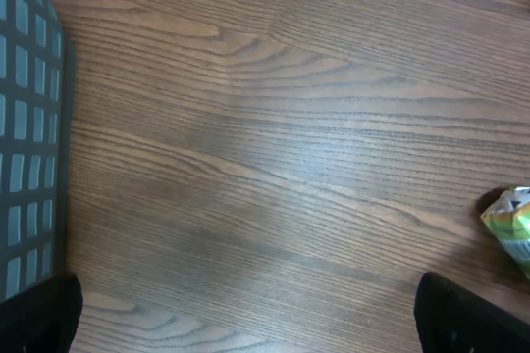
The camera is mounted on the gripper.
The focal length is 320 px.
the packet lateral side: Right
tool tip to the packet along axis: 15.2cm
